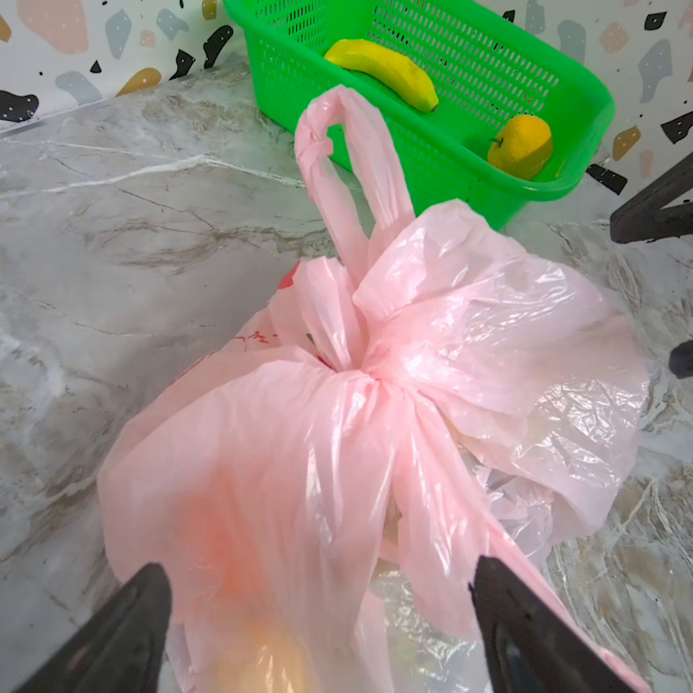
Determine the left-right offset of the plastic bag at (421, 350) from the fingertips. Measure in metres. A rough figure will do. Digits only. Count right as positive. 0.04
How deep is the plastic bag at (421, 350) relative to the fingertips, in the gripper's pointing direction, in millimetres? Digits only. 67
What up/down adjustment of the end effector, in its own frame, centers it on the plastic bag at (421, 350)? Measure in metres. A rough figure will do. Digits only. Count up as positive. 0.03
